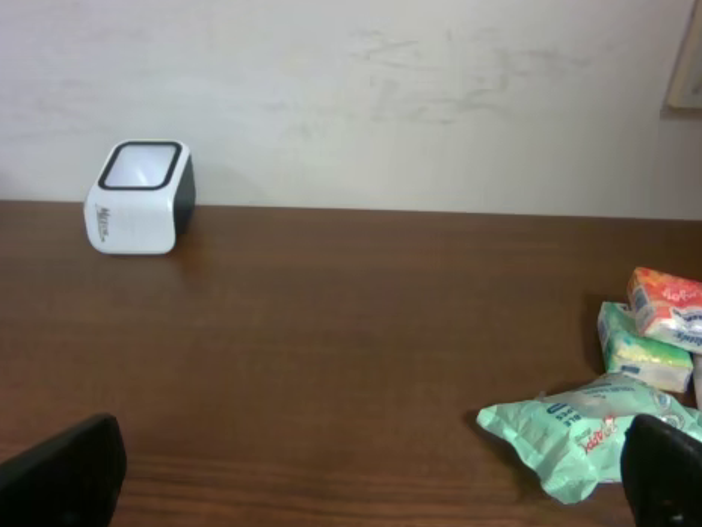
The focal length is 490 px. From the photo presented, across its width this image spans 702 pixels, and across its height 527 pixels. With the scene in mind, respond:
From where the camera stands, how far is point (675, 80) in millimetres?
521

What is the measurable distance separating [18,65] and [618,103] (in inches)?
26.89

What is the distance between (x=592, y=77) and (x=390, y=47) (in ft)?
0.745

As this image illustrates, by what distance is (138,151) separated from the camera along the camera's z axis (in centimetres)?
54.6

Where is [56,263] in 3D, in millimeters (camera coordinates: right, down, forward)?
(-297, 0, 501)

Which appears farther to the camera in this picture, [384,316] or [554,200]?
[554,200]

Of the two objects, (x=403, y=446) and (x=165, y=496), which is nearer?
(x=165, y=496)

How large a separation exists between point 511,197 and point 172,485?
1.616 feet

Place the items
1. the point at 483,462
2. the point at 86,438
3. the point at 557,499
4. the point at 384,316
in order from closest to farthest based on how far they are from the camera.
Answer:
the point at 86,438, the point at 557,499, the point at 483,462, the point at 384,316

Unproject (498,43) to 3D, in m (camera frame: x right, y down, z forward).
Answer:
(0.161, -0.239, 0.523)

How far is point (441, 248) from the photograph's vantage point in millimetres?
533

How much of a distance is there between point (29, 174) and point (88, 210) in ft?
0.675

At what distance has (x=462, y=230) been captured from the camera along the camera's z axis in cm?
57.7

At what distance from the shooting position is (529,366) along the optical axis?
0.368 meters

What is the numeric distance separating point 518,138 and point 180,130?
402mm

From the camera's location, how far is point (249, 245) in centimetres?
53.7

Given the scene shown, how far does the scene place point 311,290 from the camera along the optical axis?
458 mm

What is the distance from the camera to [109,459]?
0.092 metres

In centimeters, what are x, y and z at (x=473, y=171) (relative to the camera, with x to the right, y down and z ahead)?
(15.0, -11.3, 59.5)

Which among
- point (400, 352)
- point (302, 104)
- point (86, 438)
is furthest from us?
point (302, 104)

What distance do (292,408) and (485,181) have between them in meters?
0.393

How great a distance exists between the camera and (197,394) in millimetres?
343

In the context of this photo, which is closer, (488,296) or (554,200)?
(488,296)
